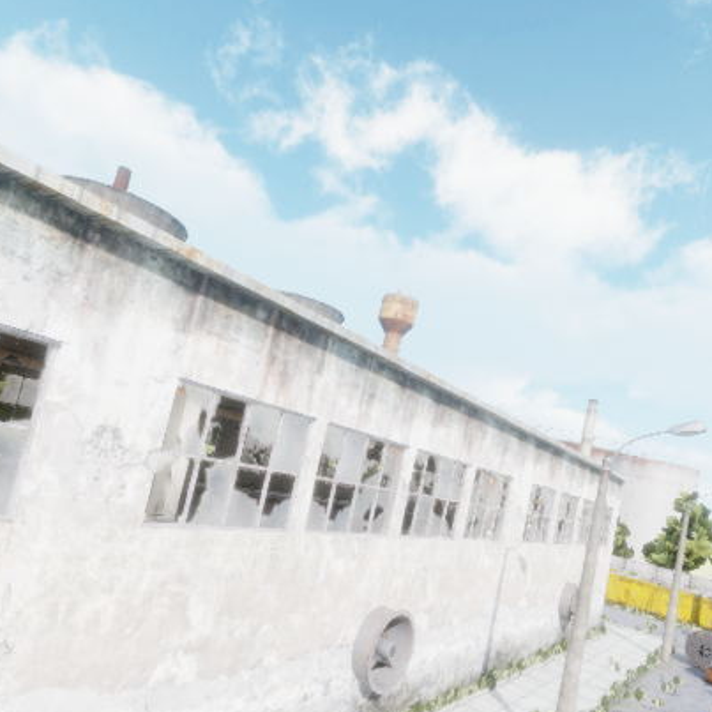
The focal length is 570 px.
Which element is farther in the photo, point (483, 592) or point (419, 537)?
point (483, 592)

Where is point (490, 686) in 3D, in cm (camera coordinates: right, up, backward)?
(505, -1243, -1978)

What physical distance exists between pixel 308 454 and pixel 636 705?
19274 mm

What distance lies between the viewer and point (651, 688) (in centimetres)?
2393

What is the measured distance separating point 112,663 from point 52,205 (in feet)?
23.7

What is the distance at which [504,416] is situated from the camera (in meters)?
19.8

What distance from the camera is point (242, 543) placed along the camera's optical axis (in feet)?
36.8

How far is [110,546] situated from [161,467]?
14.4 ft

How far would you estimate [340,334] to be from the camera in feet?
41.4

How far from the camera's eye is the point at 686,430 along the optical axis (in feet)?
49.9

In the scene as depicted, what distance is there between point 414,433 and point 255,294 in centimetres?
710

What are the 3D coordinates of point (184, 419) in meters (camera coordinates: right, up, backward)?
(-4.03, -1.58, -13.51)

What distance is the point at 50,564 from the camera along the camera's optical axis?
27.5 feet

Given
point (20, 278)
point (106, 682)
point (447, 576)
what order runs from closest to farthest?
point (20, 278), point (106, 682), point (447, 576)

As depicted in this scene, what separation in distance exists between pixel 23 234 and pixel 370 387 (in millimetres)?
8231

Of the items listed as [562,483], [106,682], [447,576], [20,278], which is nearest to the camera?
[20,278]

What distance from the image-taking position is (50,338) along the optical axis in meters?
8.41

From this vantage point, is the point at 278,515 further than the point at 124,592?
Yes

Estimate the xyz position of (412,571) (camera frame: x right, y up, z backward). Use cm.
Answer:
(172, -653, -1632)

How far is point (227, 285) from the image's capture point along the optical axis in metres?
10.7

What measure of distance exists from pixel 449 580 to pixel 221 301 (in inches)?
499

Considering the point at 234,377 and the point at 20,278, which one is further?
the point at 234,377

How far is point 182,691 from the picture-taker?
1020 cm
